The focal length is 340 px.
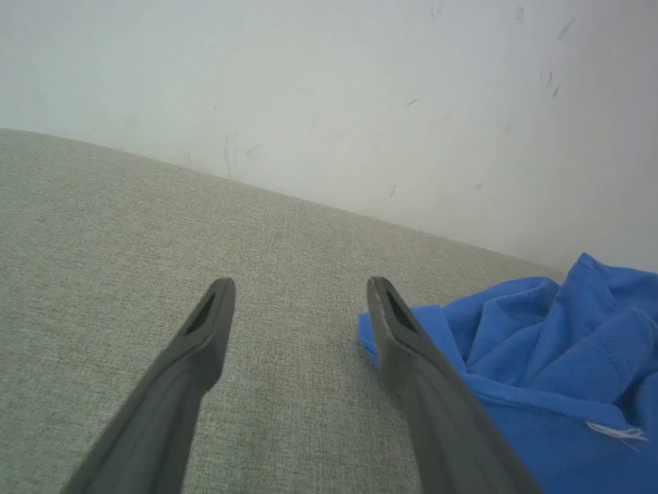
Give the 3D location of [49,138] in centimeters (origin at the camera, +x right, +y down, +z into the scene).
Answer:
(-31.9, -12.4, 36.5)

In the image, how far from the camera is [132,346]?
0.170 meters

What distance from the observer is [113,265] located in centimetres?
21.2

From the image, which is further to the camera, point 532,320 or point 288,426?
point 532,320

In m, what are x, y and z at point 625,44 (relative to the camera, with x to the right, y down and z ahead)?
(0.385, -0.263, 0.439)

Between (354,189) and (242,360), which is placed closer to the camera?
(242,360)

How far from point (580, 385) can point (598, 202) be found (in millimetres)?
547

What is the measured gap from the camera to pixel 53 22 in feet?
1.364

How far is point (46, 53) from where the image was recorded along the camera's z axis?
434mm

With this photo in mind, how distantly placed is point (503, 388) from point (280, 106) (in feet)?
1.456

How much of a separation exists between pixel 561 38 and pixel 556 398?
0.482 metres

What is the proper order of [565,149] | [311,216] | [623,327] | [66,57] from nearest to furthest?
1. [623,327]
2. [311,216]
3. [66,57]
4. [565,149]

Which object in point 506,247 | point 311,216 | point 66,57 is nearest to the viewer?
point 311,216

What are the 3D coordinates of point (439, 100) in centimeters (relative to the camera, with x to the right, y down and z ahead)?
(15.1, -20.2, 47.6)

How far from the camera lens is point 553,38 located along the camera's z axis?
1.426ft

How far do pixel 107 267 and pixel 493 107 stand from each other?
1.658 ft

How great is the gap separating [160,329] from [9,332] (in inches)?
2.83

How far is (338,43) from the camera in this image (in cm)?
43.7

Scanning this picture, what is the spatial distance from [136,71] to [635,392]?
23.26 inches

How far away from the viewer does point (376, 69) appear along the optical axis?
0.454 meters

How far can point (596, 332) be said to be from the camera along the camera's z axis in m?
0.159

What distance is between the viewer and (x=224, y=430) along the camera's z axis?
0.151 meters

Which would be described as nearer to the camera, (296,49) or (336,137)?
(296,49)
